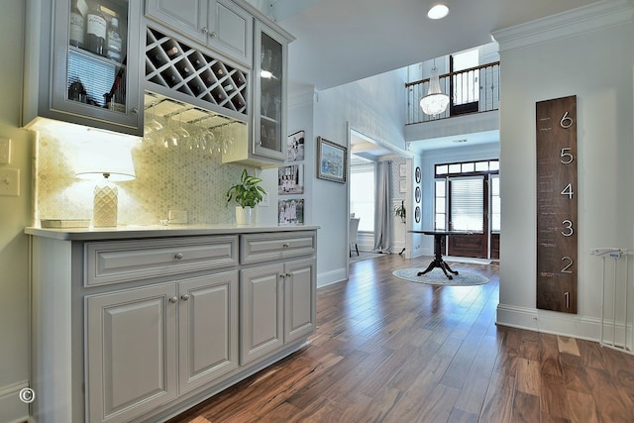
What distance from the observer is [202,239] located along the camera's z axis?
1.64 m

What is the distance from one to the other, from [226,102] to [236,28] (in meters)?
0.51

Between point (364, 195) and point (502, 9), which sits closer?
point (502, 9)

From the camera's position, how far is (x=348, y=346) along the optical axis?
243 cm

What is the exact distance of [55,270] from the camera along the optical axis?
4.41 ft

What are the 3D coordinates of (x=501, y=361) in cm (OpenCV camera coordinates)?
(124, 100, 219)

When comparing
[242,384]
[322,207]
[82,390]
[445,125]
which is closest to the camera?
[82,390]

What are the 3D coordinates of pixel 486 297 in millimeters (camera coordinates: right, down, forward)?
(2031, 1030, 3893)

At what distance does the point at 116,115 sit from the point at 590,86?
3.39 m

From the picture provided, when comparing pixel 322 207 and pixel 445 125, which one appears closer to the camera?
pixel 322 207

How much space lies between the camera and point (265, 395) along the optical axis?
69.1 inches

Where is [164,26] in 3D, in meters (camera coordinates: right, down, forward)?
(-0.83, -1.01, 1.77)

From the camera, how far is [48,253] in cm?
143

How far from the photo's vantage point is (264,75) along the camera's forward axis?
2.41m

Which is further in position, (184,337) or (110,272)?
(184,337)

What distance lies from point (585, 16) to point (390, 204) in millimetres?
6031

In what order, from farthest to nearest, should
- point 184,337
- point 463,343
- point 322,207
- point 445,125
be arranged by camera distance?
point 445,125 → point 322,207 → point 463,343 → point 184,337

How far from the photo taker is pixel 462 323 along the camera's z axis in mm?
2971

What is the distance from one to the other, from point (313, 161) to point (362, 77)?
1.21 metres

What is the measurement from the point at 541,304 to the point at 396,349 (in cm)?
139

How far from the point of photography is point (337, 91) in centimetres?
484

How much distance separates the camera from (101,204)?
1666mm

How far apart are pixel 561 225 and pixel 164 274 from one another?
2.98 metres
